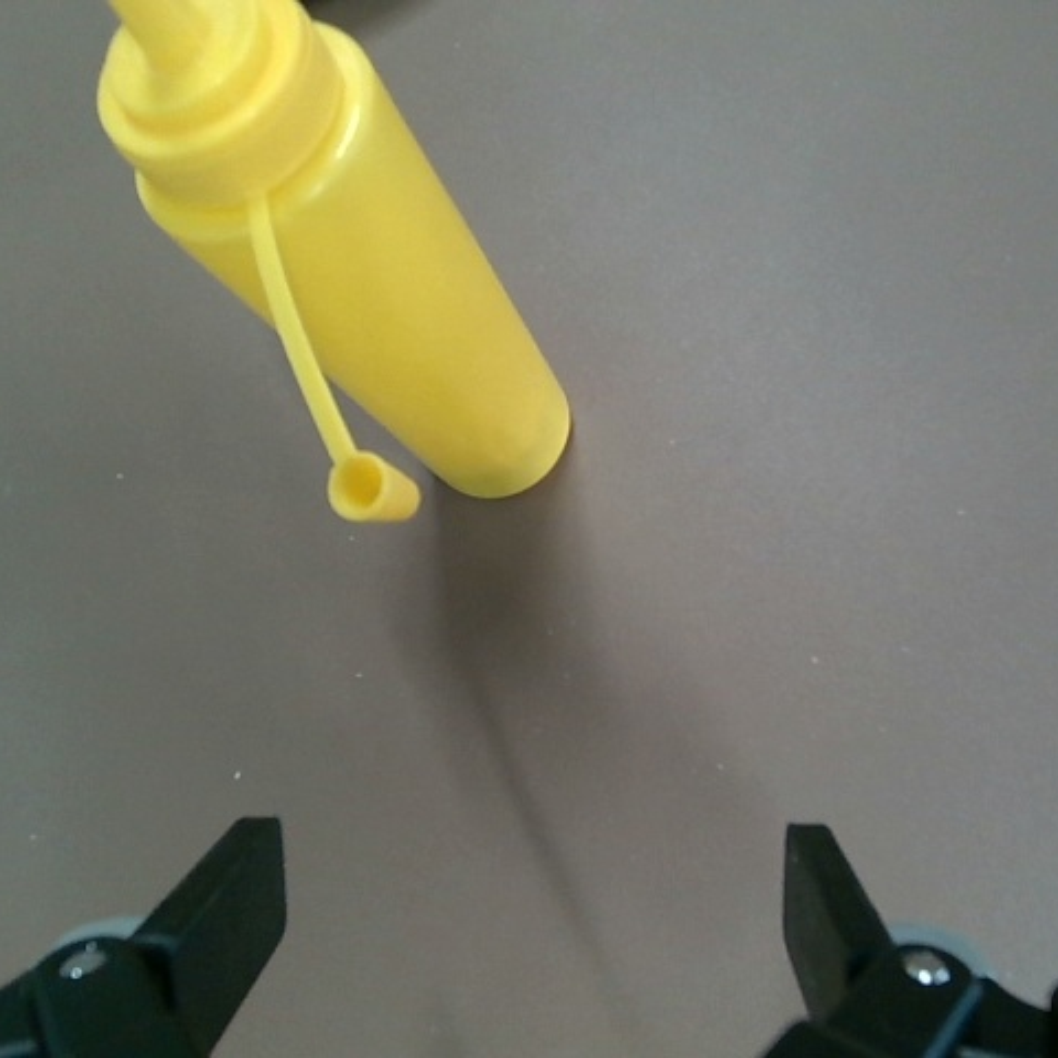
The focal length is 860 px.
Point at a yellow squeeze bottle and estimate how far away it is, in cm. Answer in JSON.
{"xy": [263, 133], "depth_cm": 12.7}
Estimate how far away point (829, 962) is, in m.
0.12
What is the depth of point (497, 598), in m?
0.26
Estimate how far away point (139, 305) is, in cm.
33.0
